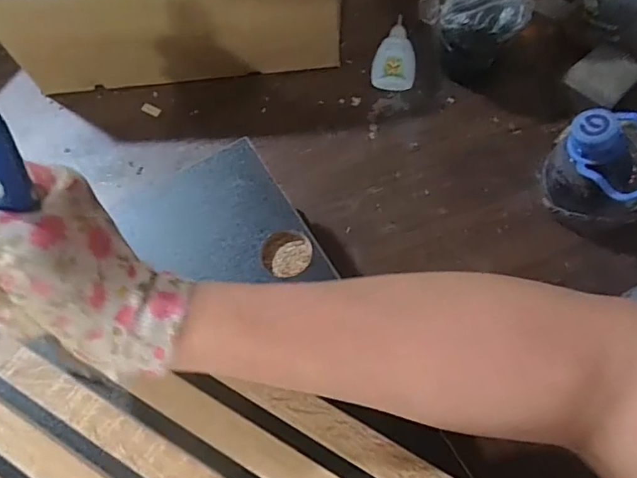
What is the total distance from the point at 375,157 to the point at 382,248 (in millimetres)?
96

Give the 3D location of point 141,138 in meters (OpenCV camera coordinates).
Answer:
(-0.174, -0.099, 0.495)

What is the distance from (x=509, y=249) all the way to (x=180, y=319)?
0.30 meters

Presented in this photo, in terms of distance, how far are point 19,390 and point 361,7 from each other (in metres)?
0.47

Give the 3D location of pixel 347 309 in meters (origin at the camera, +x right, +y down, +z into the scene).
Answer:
(0.013, 0.033, 0.235)

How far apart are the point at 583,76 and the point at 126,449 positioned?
0.47 meters

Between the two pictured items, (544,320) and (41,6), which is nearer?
(544,320)

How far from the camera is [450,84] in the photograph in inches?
19.26

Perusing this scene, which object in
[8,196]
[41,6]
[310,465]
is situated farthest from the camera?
[41,6]

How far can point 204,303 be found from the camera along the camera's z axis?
0.23 meters

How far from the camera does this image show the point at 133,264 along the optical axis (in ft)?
0.75

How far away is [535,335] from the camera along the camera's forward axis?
221 millimetres

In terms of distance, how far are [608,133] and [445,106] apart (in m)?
0.16

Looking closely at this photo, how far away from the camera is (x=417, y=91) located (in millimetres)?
487

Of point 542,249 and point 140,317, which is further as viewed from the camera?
point 542,249

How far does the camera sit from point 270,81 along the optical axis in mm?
507

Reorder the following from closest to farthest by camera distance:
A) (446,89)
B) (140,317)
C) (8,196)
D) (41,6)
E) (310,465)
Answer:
(8,196) < (140,317) < (310,465) < (41,6) < (446,89)

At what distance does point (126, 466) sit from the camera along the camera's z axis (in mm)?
283

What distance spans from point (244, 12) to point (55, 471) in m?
0.36

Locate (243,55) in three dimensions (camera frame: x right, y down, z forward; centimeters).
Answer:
(-7.2, -17.6, 47.9)

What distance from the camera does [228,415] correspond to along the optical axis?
29.2 cm

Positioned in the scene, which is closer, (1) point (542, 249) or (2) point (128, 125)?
(1) point (542, 249)

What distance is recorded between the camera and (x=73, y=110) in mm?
505
